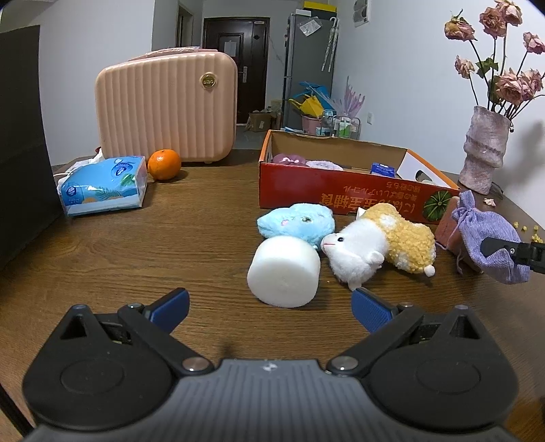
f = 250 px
Q1. So how far away from us is the spot at <131, 37> in this picture?
A: 1.1 ft B: 3.3 ft C: 1.9 ft D: 5.8 ft
A1. D

Q2. So how far away from us is the spot at <158, 208> in this picture?
A: 1.8 ft B: 1.2 ft
A2. B

Q3. So how far away from us is the spot at <276, 291> in this picture?
A: 0.7 ft B: 0.4 ft C: 1.3 ft
A3. A

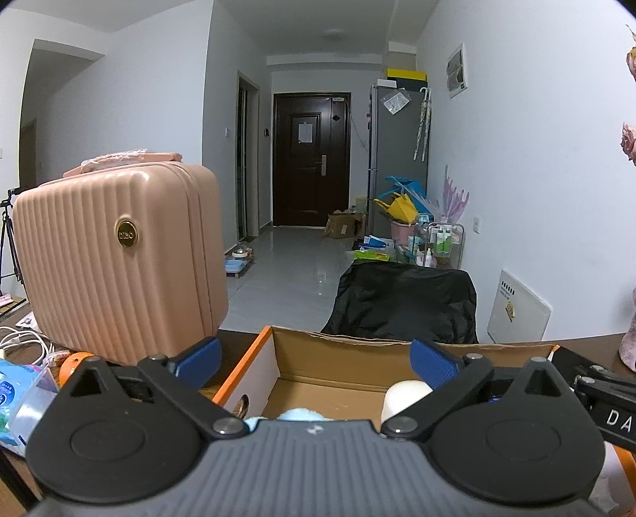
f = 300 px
Q4. So how far away from us is the spot at <569, 238> in this picture?
A: 4.9 ft B: 3.4 ft C: 2.3 ft D: 7.1 ft
A4. C

Q5. So how far away from us is the spot at <384, 220> in this picture?
A: 4.2 ft B: 0.9 ft C: 9.0 ft D: 2.0 ft
A5. C

Q6. So how far away from us is the spot at <303, 24> in this picture?
A: 8.6 ft B: 15.6 ft
A6. A

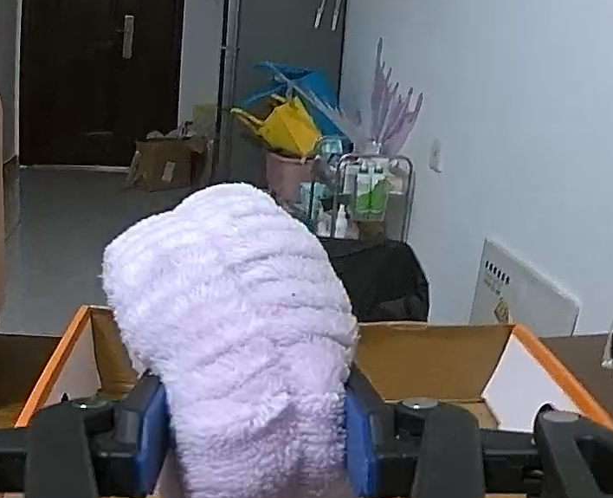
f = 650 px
Q7. So how far away from us is the spot at <406, 394> in this picture?
A: 0.8 ft B: 1.6 ft
A7. B

Q8. So how far away from us is the spot at <553, 200> in this picture?
A: 2.5 ft B: 1.4 ft C: 7.2 ft D: 4.2 ft
A8. D

Q9. So how far away from us is the spot at <120, 20> in this picture?
A: 34.2 ft B: 22.0 ft C: 9.1 ft D: 14.1 ft
A9. D

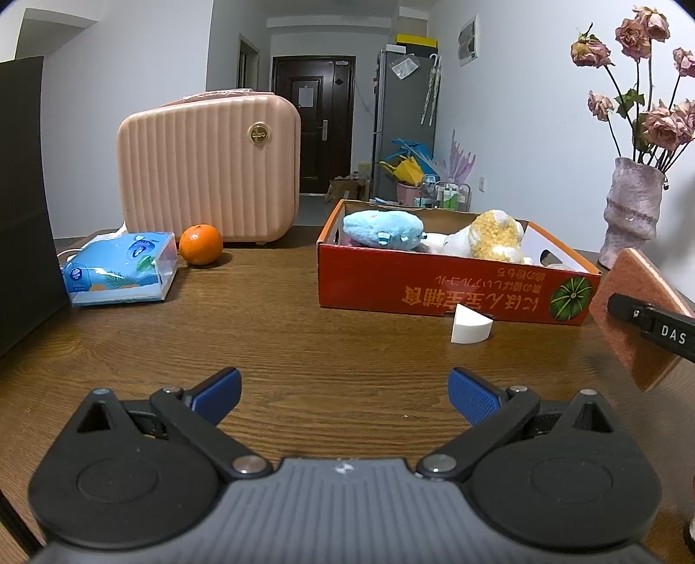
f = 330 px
Q10. So how far away from us is the spot at <518, 212> in this picture?
A: 8.8 ft B: 2.2 ft C: 1.1 ft D: 4.4 ft
A10. D

Q11. So how far away from us is the spot at <245, 26> in this picture?
A: 8.4 ft B: 12.8 ft
A11. A

Q12. So how far away from us is the spot at <152, 364> in this picture?
A: 2.5 ft B: 0.8 ft C: 1.4 ft D: 4.4 ft
A12. B

